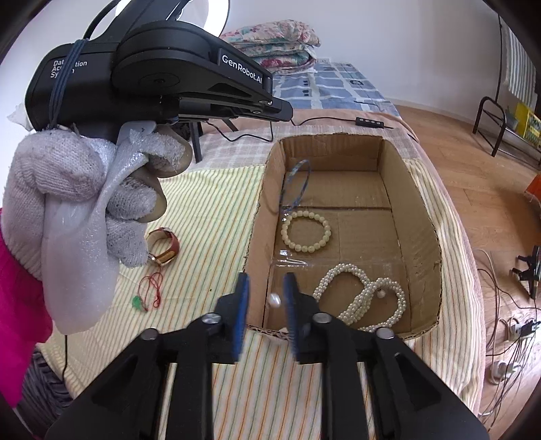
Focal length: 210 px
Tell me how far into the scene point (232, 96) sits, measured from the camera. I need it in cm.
I'd estimate 9.2 cm.

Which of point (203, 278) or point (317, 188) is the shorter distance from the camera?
Point (203, 278) is nearer the lens.

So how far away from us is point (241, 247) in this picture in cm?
Around 25.7 cm.

